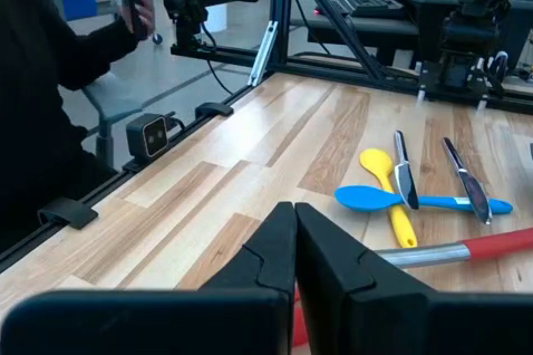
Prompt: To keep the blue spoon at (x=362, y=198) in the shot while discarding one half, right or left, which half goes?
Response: Left.

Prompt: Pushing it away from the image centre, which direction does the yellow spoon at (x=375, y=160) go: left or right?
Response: Right.

